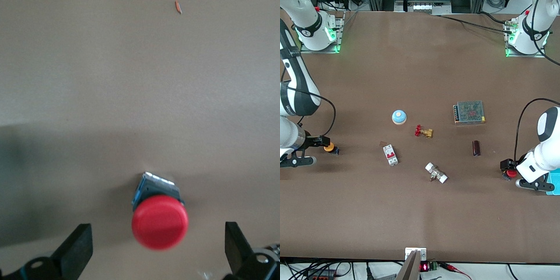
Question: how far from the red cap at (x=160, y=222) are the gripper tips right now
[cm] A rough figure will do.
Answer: 1 centimetre

